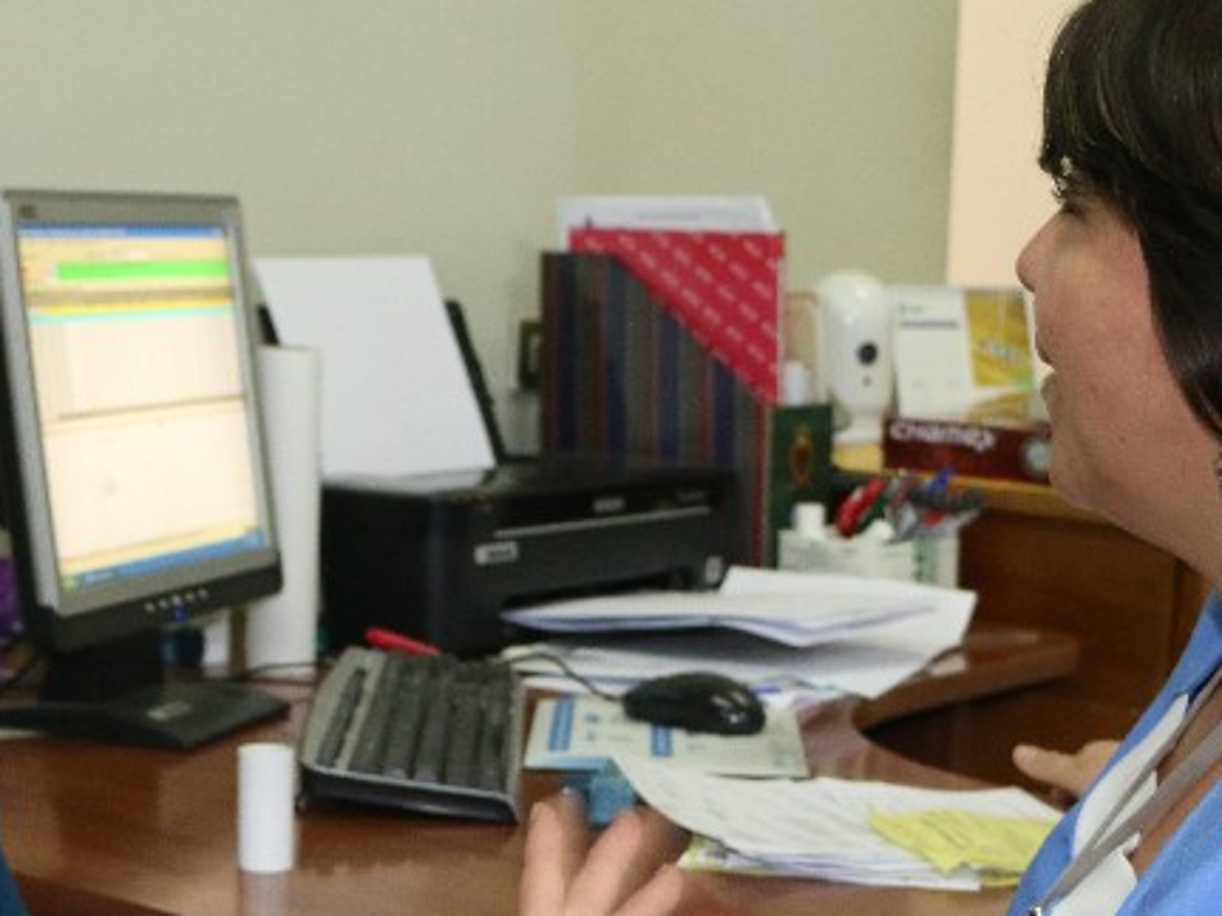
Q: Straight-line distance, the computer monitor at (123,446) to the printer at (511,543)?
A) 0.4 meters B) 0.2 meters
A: A
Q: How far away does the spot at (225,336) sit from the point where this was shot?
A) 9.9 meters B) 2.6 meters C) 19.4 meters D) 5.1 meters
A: B
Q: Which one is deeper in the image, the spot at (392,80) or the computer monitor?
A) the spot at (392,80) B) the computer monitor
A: A
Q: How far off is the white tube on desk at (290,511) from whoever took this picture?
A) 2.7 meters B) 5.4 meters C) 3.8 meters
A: A
